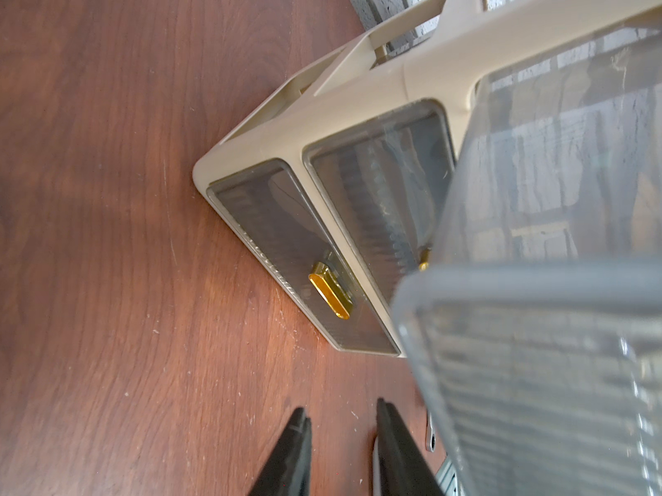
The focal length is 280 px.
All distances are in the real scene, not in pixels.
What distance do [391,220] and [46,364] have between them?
0.528ft

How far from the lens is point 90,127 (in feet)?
0.471

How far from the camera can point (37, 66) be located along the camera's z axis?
13.1cm

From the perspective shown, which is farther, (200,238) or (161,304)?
(200,238)

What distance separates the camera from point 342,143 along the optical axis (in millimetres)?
120

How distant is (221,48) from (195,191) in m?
0.108

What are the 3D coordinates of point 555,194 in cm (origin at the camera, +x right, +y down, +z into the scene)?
(5.3, -1.2, 6.2)

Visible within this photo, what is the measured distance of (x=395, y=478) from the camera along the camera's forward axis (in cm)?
6.5

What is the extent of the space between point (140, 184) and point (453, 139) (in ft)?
0.523

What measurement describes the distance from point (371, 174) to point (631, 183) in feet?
0.277

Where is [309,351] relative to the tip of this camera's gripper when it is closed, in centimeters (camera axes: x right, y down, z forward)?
(-2.5, 3.8, 16.4)

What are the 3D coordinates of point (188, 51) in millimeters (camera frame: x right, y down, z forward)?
(-92, -120, 190)

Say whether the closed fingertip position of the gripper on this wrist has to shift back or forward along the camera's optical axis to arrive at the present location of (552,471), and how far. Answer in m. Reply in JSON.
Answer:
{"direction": "back", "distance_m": 0.021}

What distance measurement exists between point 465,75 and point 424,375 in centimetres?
9.0

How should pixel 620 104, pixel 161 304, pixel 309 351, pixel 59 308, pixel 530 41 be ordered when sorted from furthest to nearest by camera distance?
pixel 309 351 > pixel 161 304 > pixel 59 308 > pixel 530 41 > pixel 620 104

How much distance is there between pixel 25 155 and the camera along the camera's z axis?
0.125 metres

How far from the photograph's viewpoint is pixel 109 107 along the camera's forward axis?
0.495 ft

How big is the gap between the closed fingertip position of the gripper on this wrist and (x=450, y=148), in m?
0.098

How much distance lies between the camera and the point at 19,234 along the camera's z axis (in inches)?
4.74

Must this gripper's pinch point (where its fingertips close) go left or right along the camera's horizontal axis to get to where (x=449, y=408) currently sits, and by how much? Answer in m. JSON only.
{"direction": "right", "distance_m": 0.028}

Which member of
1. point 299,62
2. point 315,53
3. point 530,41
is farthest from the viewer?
point 315,53

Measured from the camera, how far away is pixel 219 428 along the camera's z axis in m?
0.180

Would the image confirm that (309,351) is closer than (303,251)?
No

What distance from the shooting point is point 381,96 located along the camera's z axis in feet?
0.343

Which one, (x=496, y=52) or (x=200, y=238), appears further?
(x=200, y=238)

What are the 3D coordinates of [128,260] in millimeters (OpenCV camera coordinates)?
(-104, 6, 150)
